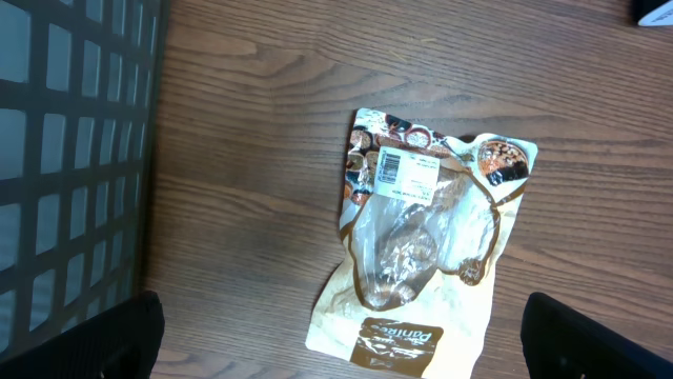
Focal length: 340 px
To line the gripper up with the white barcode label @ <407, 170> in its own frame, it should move 57 mm right and 37 mm down.
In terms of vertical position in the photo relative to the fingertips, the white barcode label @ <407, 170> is further up.
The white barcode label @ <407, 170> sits 203 mm from the gripper's fingertips.
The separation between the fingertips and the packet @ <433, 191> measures 207 mm.
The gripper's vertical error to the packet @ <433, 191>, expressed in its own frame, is 52 mm down.
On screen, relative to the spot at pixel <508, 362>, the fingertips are higher.
